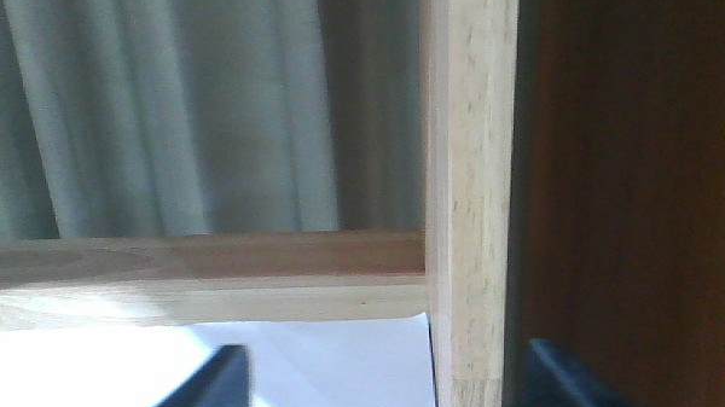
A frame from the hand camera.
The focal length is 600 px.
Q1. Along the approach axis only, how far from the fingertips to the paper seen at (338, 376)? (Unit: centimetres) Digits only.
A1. 18

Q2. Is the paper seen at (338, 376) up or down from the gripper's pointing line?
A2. down

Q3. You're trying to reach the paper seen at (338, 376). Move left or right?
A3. left

